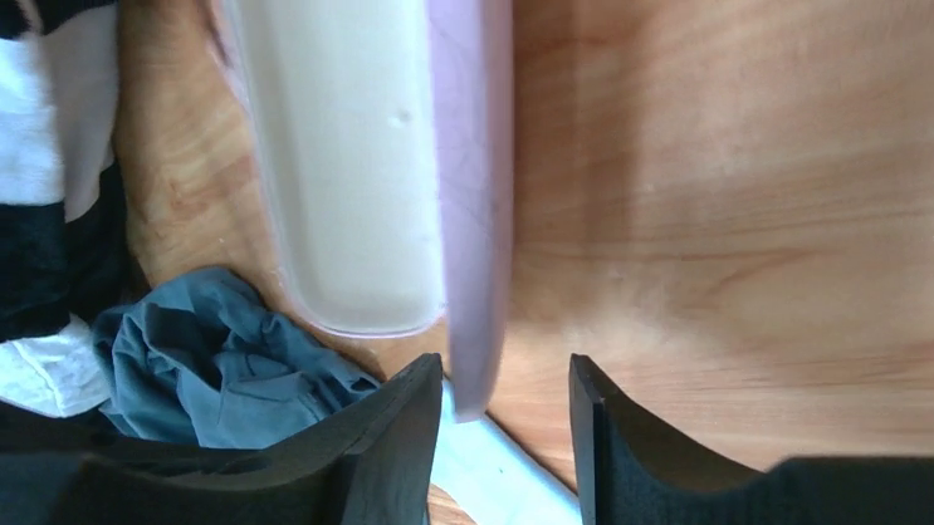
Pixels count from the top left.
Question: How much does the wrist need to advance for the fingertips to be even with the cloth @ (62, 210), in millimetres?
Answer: 173 millimetres

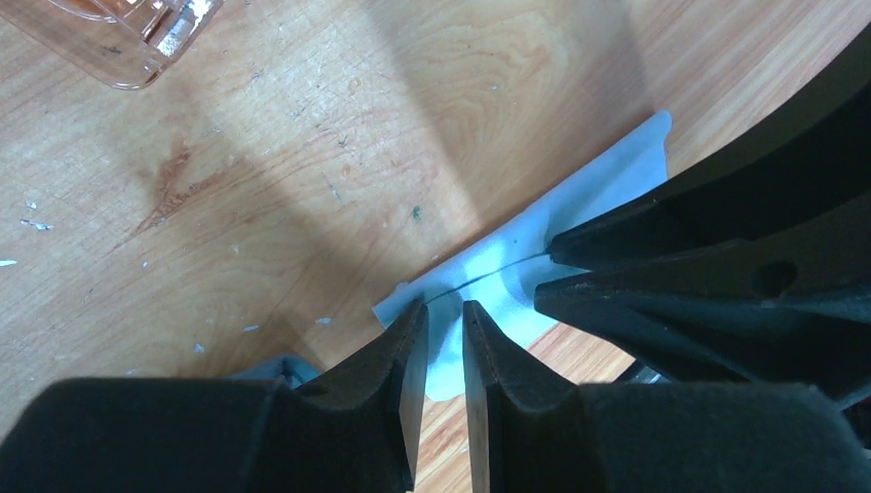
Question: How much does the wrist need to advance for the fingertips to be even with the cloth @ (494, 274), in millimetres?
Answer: 16 millimetres

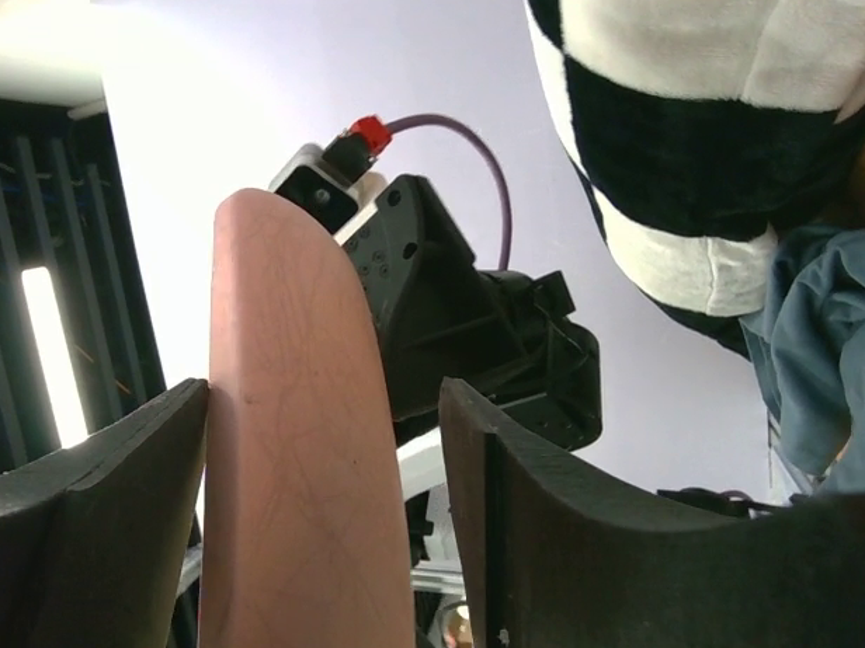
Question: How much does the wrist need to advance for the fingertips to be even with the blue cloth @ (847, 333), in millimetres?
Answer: 171 millimetres

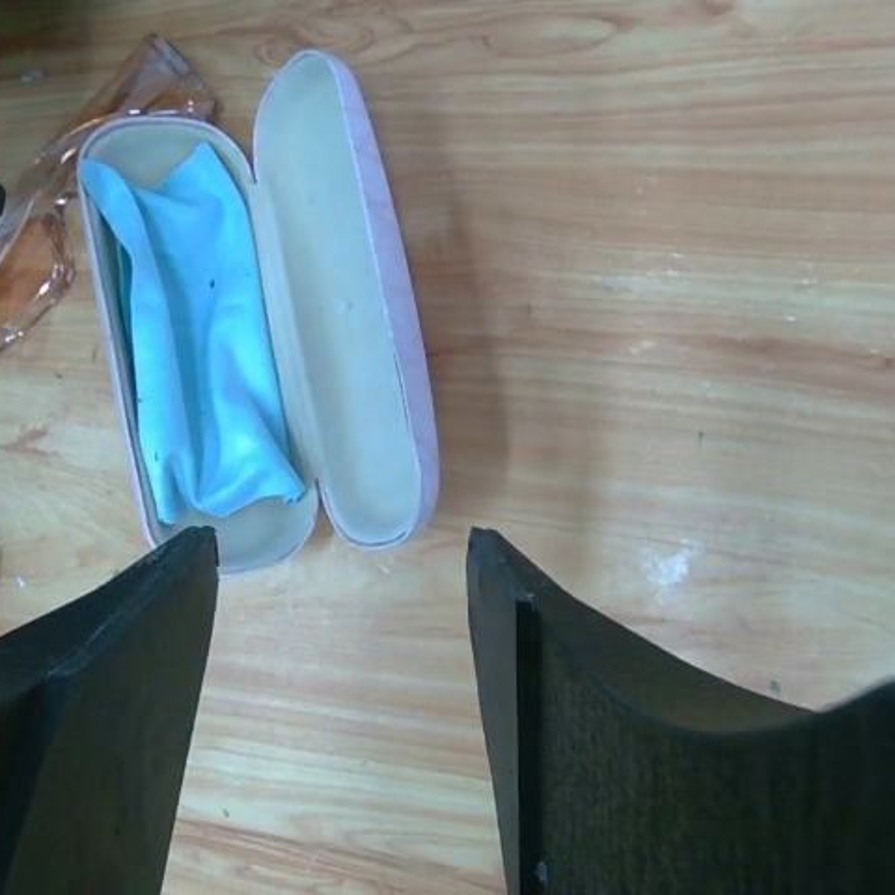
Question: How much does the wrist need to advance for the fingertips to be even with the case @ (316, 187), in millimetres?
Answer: 161 millimetres

